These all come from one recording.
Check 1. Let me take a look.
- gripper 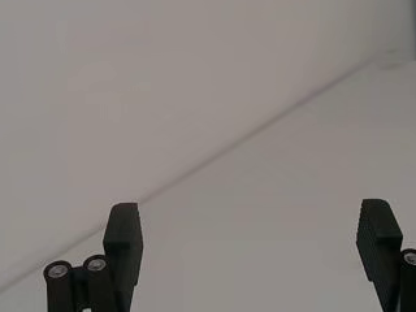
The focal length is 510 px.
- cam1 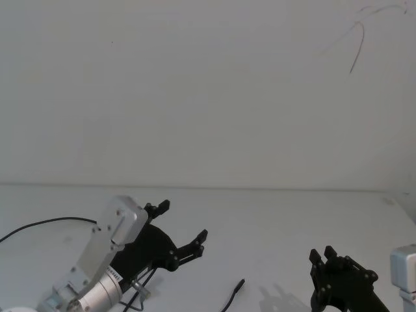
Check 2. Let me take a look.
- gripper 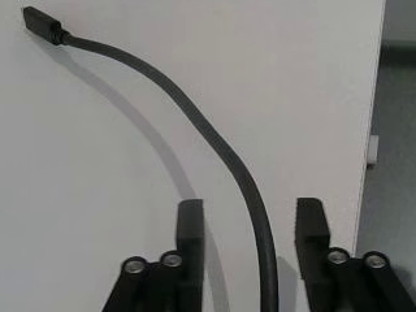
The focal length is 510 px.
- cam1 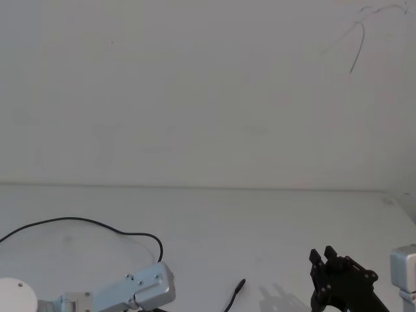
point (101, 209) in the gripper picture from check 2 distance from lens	21.7 centimeters
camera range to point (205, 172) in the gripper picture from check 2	21.6 centimeters
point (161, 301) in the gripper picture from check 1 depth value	43.9 centimeters
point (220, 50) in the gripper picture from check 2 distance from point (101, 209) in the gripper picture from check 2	9.2 centimeters
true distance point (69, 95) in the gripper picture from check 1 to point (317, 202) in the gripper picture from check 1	27.3 centimeters
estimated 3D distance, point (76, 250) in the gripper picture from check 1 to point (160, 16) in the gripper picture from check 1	27.7 centimeters
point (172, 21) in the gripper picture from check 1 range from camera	60.0 centimeters
